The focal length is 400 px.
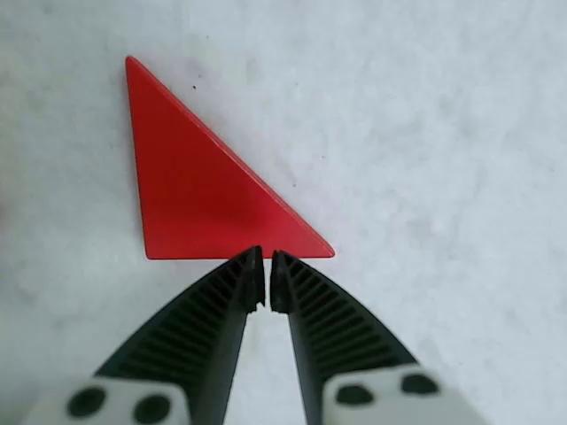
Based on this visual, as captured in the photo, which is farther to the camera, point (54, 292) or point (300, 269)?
point (54, 292)

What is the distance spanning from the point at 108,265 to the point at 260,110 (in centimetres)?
8.2

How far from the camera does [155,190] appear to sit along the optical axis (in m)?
0.138

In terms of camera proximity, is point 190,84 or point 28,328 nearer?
point 190,84

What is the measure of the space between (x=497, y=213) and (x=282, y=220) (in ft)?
0.255

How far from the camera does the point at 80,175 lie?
144mm

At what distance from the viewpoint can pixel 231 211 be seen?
0.461 feet

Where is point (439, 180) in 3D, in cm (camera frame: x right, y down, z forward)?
(5.2, -1.2, 14.2)

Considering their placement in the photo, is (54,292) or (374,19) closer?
(374,19)

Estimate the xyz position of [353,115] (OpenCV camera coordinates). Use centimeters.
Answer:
(2.1, -3.3, 13.7)

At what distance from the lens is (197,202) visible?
139 millimetres

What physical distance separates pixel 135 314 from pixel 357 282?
88 mm

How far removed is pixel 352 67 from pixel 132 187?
0.088 m

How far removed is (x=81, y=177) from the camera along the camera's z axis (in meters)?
0.144

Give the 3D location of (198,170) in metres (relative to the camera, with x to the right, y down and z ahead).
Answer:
(-0.032, -0.014, 0.136)

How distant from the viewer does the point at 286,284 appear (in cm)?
11.4

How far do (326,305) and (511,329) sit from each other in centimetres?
9.6

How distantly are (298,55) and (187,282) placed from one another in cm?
9.2

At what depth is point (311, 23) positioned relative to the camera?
13.0cm

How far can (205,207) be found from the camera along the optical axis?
14.0cm

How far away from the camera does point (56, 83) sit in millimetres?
136
